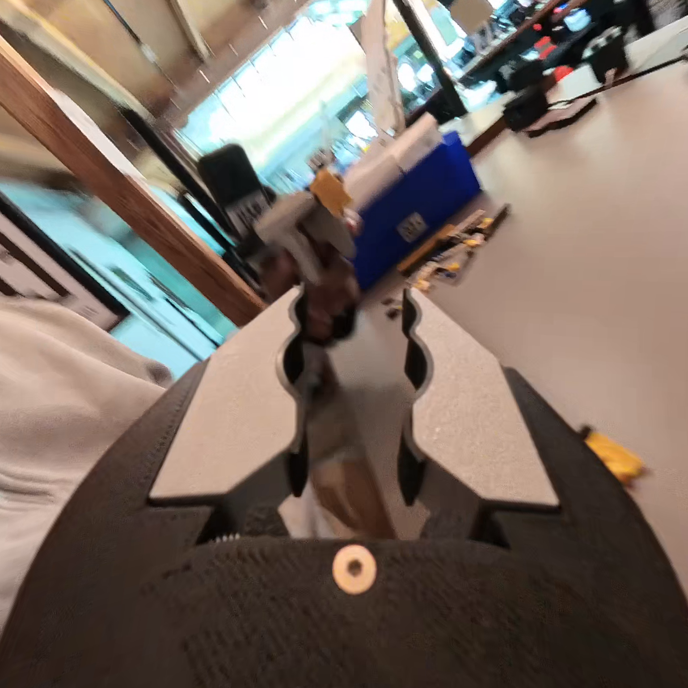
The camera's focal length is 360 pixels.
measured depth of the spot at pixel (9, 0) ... 250.4 centimetres
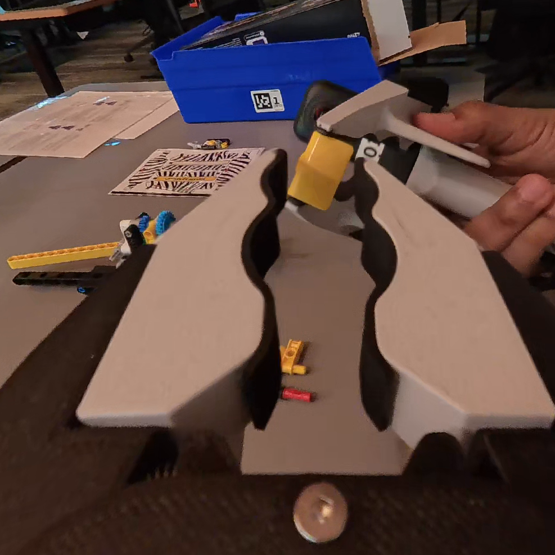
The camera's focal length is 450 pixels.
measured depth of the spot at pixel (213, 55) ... 53.1 centimetres
